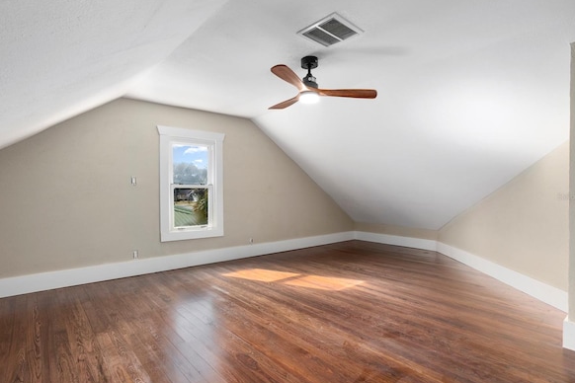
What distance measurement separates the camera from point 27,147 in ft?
11.8

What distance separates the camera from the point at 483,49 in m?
2.78

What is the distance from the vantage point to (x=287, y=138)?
580 centimetres

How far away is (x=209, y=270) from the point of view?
4.65 m

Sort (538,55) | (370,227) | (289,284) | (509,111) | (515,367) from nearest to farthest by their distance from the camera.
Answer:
(515,367) < (538,55) < (509,111) < (289,284) < (370,227)

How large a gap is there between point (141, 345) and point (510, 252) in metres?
4.56

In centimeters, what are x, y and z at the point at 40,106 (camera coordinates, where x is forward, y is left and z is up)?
(225, 191, 66)

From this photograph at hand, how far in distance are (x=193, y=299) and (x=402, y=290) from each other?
257 centimetres

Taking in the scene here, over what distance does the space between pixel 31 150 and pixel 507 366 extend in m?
5.25

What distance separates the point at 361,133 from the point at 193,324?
353 cm

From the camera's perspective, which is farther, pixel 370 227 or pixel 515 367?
pixel 370 227

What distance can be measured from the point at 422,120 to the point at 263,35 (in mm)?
2392

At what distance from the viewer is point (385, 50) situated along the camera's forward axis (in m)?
2.95

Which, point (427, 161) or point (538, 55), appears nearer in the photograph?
point (538, 55)

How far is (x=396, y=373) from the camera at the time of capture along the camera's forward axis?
2049 mm

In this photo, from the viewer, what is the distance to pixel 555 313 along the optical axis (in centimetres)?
310

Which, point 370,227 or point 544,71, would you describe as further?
point 370,227

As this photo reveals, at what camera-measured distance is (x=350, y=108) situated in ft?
14.1

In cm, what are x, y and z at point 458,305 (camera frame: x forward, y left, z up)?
(331, -186, -124)

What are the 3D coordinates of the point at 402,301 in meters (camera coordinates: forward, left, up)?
(3.43, -1.30, -1.25)

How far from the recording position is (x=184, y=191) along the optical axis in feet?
16.3

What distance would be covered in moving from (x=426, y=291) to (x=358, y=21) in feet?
10.3

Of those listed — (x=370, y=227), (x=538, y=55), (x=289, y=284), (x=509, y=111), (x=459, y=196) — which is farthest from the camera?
(x=370, y=227)
